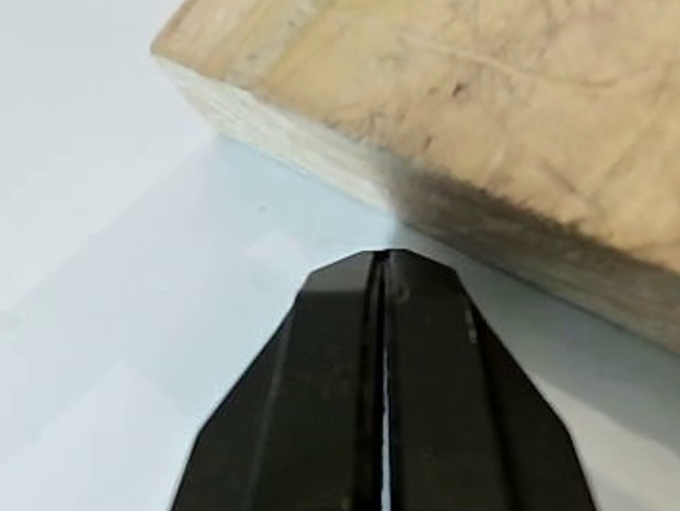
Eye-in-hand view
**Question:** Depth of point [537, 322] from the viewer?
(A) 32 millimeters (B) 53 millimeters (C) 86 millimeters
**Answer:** C

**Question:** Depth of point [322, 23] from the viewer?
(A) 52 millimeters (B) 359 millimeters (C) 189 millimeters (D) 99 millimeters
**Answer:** D

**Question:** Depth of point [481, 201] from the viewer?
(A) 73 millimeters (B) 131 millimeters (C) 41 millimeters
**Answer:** A

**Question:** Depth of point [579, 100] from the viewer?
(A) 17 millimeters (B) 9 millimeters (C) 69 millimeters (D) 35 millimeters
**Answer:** C

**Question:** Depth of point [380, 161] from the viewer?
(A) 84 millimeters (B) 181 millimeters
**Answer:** A

